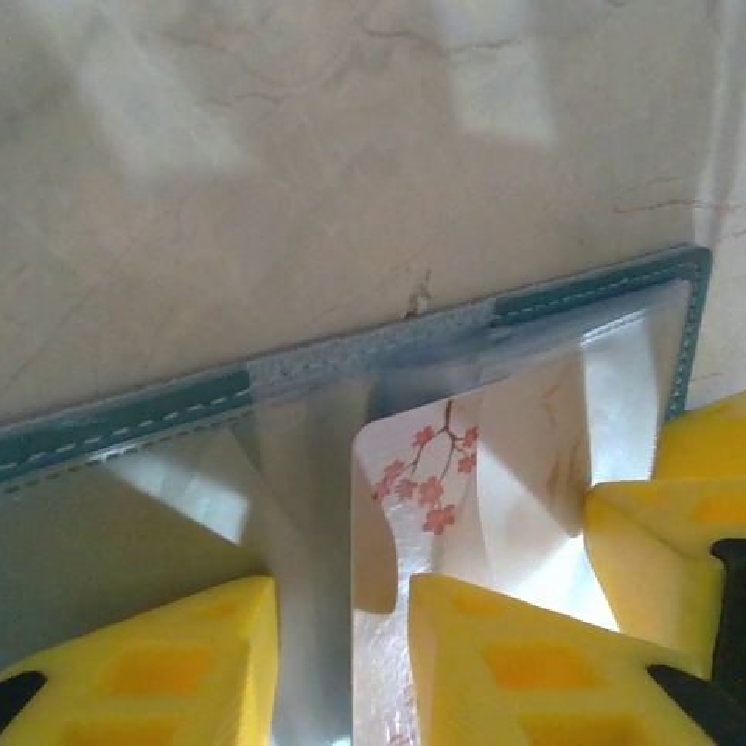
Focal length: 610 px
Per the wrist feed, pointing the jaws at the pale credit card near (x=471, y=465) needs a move up.
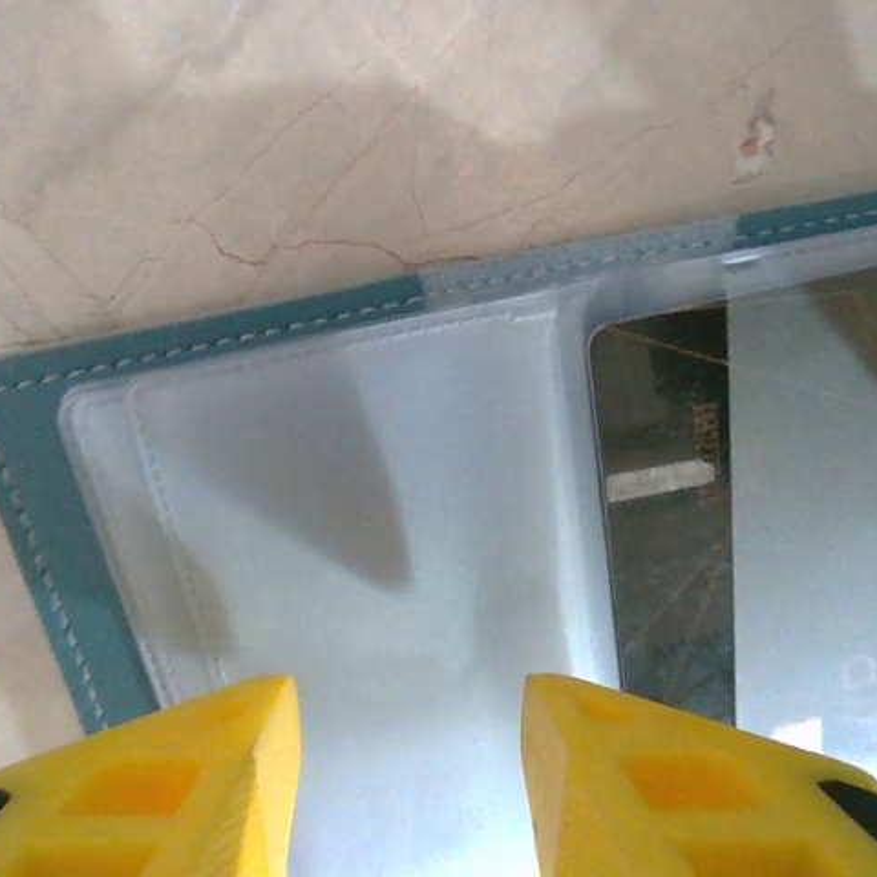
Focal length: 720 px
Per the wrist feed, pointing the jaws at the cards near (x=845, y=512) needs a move up.
